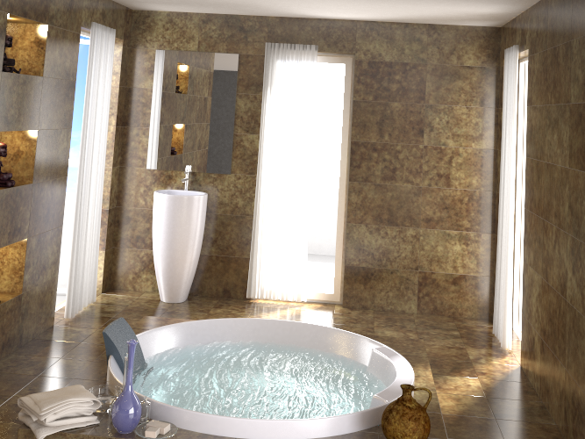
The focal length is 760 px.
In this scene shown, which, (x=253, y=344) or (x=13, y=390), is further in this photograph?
(x=253, y=344)

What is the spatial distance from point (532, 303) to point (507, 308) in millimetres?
687

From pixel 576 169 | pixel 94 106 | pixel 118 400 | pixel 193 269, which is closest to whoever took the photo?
pixel 118 400

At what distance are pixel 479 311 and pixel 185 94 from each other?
3.16 metres

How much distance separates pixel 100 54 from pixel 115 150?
3.48 feet

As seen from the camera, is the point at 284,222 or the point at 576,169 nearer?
the point at 576,169

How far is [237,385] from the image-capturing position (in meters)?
4.68

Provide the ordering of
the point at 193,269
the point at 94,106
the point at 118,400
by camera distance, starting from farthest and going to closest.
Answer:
1. the point at 193,269
2. the point at 94,106
3. the point at 118,400

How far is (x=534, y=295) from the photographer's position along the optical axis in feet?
16.9

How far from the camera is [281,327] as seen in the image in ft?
18.3

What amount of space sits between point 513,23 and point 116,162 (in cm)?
364

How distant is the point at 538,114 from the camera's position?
500 centimetres

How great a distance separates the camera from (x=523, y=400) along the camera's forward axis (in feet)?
16.3

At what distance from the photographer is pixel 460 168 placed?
6667 mm

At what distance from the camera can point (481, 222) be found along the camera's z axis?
671 centimetres

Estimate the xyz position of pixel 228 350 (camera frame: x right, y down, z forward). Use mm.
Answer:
(-415, 818, 5300)

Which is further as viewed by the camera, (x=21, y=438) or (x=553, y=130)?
(x=553, y=130)

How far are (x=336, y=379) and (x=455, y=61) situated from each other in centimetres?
305

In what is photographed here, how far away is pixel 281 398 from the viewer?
4.56 metres

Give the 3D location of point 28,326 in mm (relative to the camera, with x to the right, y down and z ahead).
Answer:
(-1779, 686, 5474)

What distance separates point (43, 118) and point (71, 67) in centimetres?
56

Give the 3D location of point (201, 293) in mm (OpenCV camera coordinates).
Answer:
(-799, 619, 7033)

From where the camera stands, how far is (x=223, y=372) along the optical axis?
16.0 ft
